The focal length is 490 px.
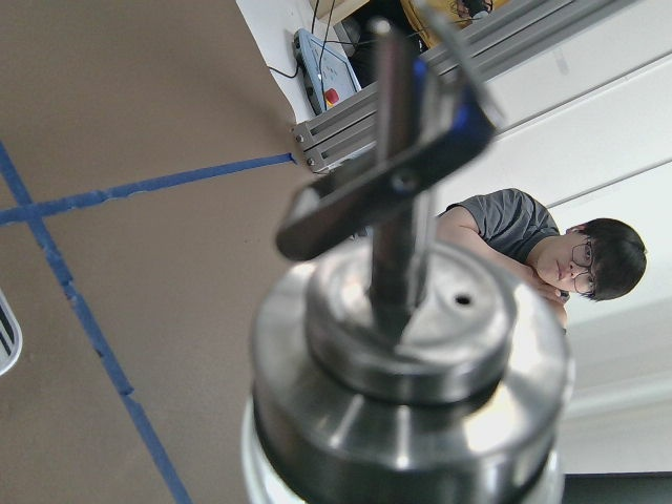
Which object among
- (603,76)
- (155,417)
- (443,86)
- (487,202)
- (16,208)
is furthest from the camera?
(603,76)

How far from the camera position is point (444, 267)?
0.145 meters

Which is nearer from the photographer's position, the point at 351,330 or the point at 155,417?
the point at 351,330

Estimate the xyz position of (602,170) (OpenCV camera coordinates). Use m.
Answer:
(1.216, -0.366, 2.226)

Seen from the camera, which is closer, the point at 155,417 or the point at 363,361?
the point at 363,361

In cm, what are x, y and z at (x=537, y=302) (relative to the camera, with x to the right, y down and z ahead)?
(6.0, 1.6, 14.6)

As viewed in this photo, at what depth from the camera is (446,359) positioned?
120mm

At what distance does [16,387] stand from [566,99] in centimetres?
239.4

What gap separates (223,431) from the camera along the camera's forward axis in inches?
14.31

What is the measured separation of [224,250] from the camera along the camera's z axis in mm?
438

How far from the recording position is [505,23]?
502mm

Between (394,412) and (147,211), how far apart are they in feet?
1.023

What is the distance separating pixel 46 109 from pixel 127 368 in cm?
18.6

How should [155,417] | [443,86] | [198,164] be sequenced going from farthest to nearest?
[198,164], [155,417], [443,86]

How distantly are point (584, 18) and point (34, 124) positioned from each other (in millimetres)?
494

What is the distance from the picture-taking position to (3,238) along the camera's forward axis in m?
0.279

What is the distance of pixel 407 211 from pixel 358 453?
0.194 feet

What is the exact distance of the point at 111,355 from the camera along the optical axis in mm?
309

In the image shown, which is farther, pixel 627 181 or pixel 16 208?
pixel 627 181

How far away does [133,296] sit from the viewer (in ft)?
1.113

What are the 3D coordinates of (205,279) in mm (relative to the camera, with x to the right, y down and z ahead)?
(-110, 24, 404)

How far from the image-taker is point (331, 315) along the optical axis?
13.1 centimetres

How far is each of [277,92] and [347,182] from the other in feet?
1.816
